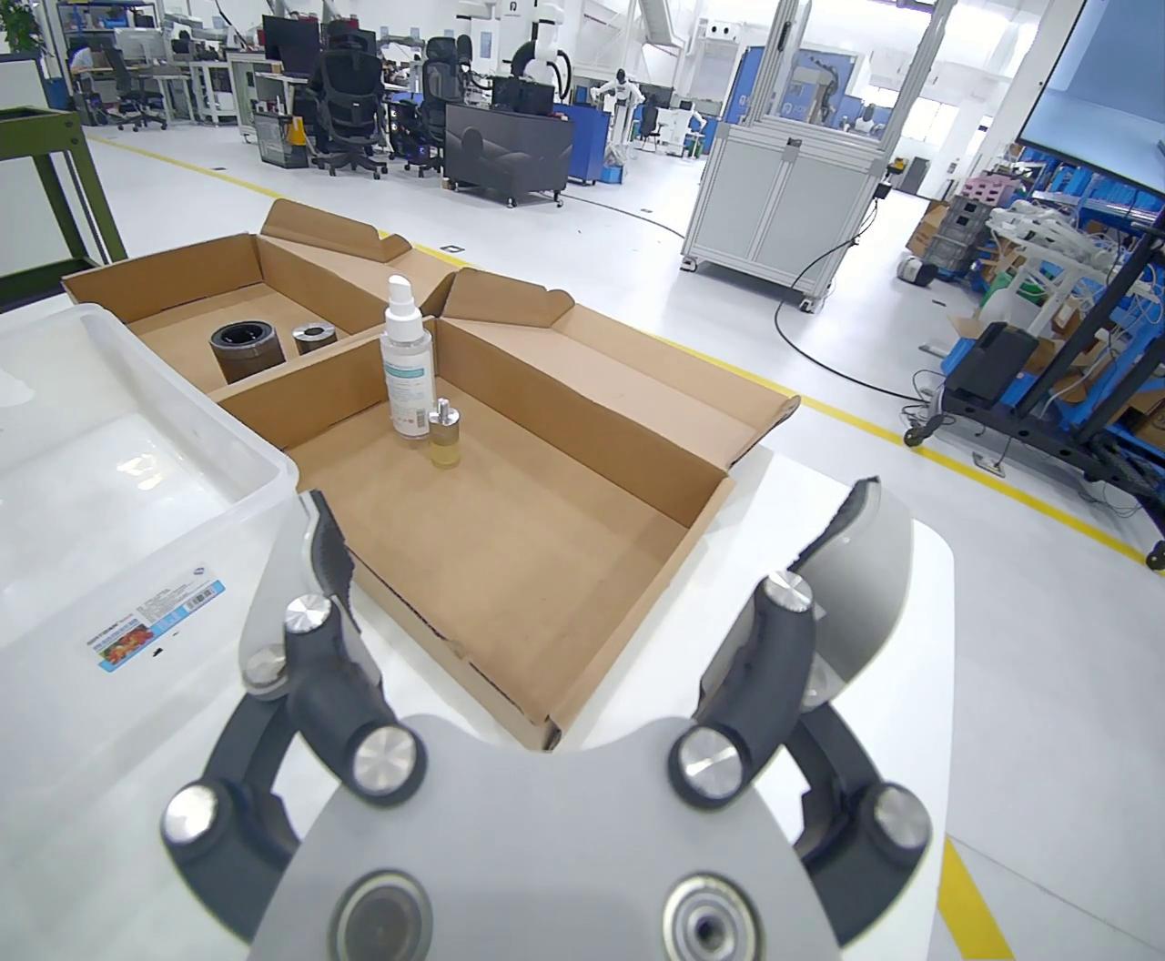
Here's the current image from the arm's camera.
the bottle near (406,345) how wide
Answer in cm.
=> 3.9 cm
